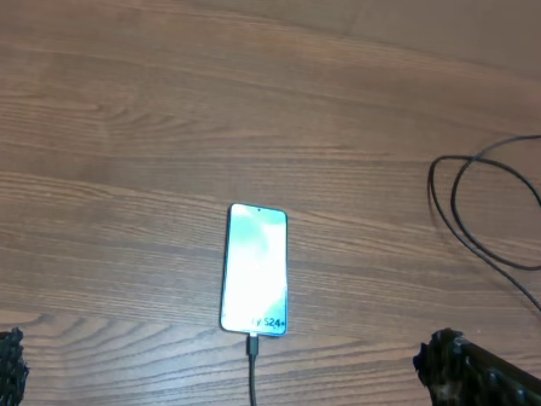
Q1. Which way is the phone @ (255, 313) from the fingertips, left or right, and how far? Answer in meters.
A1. 0.049 meters right.

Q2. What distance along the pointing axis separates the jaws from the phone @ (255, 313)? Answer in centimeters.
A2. About 28.0 centimeters.

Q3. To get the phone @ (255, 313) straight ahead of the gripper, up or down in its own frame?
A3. Down.

